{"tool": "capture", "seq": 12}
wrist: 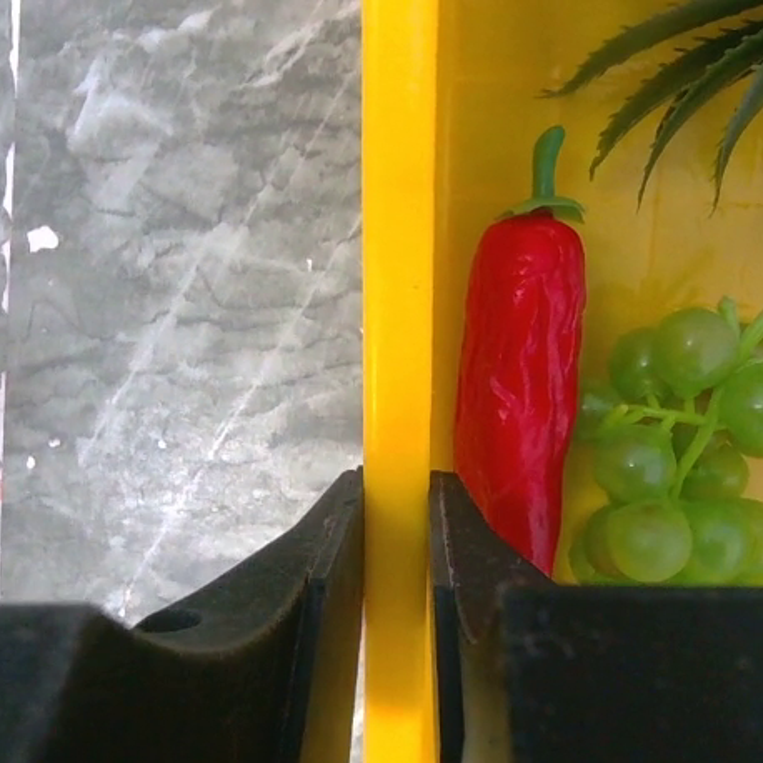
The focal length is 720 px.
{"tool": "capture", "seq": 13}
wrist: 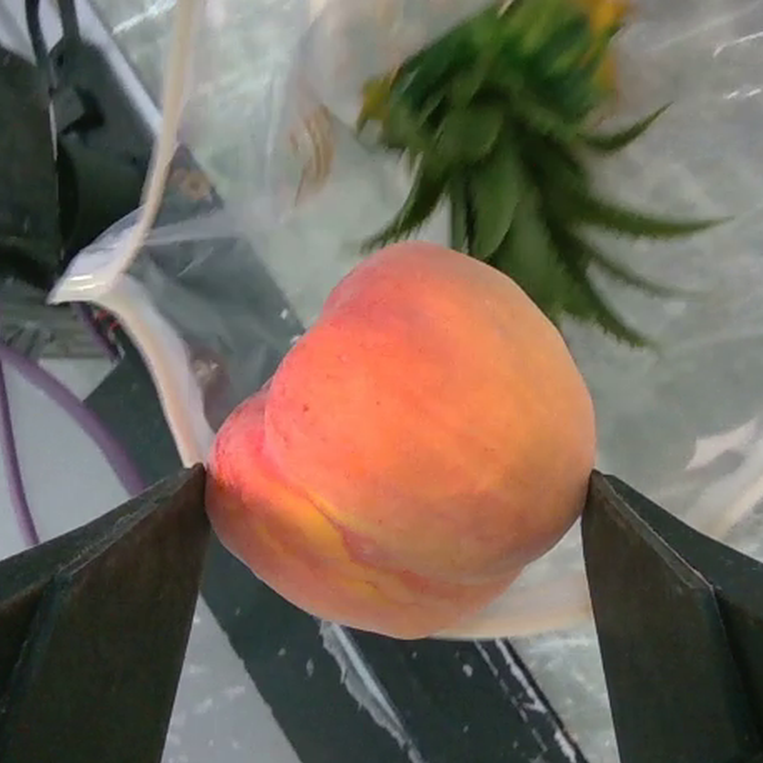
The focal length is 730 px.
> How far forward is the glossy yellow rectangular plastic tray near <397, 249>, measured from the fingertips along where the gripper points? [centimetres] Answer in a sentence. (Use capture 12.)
Looking down the gripper's axis, the fingertips are behind the glossy yellow rectangular plastic tray near <397, 249> by 1.9cm.
